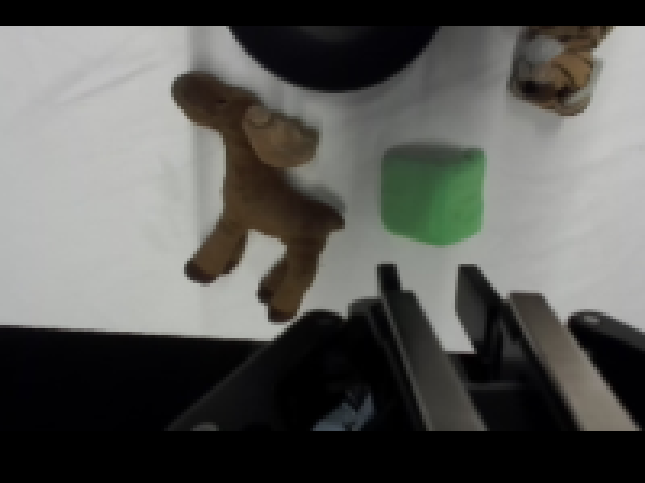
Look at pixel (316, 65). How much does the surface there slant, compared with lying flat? Around 60°.
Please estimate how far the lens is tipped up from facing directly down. Around 22°.
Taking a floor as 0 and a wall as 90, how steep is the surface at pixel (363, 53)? Around 57°.
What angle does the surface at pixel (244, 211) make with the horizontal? Around 9°.
